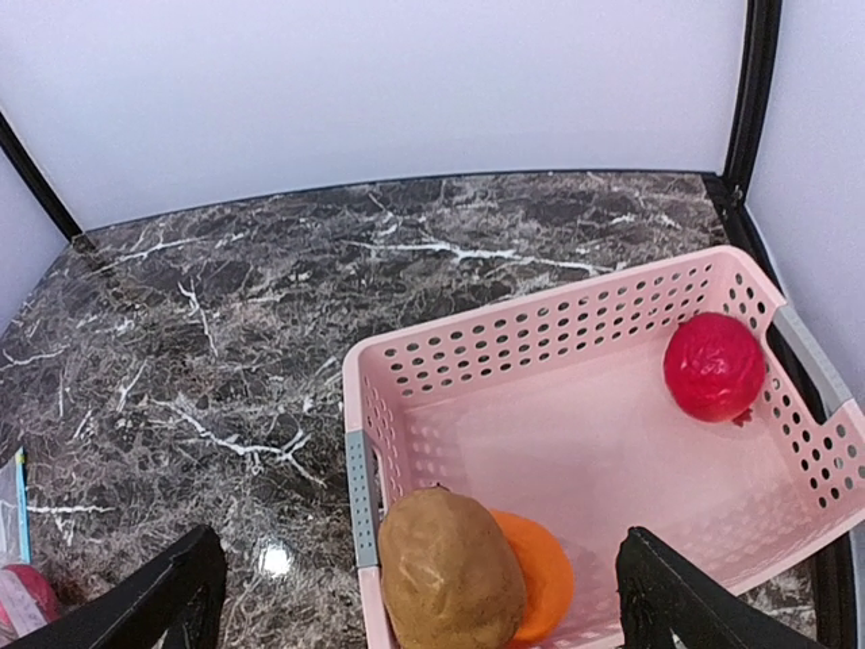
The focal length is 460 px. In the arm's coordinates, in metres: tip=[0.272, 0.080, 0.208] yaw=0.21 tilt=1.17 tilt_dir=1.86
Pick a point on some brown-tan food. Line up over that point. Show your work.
Brown-tan food: pixel (452, 578)
Going straight down, the gripper lands at: (467, 604)
Error right in the picture ≈ -0.005 m
Error up in the picture ≈ 0.011 m
Picture right, in the arm's axes = (cos(yaw), sin(yaw)) = (cos(0.21), sin(0.21)) = (0.978, 0.208)
Picture up, in the arm's axes = (-sin(yaw), cos(yaw)) = (-0.208, 0.978)
Move = error right * picture right + error up * picture up = -0.005 * (0.978, 0.208) + 0.011 * (-0.208, 0.978) = (-0.007, 0.010) m
Goal = tip + move = (0.272, 0.080) + (-0.007, 0.010) = (0.265, 0.090) m
Length of the move = sqrt((-0.007)^2 + 0.010^2) = 0.012 m
Already lined up (within 0.02 m)? 0.012 < 0.02, so yes
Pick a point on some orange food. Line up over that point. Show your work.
Orange food: pixel (548, 573)
Going straight down, the gripper lands at: (467, 604)
Error right in the picture ≈ 0.037 m
Error up in the picture ≈ 0.018 m
Picture right, in the arm's axes = (cos(yaw), sin(yaw)) = (cos(0.21), sin(0.21)) = (0.978, 0.208)
Picture up, in the arm's axes = (-sin(yaw), cos(yaw)) = (-0.208, 0.978)
Move = error right * picture right + error up * picture up = 0.037 * (0.978, 0.208) + 0.018 * (-0.208, 0.978) = (0.032, 0.025) m
Goal = tip + move = (0.272, 0.080) + (0.032, 0.025) = (0.304, 0.105) m
Length of the move = sqrt(0.032^2 + 0.025^2) = 0.041 m
Already lined up (within 0.02 m)? 0.041 >= 0.02, so no
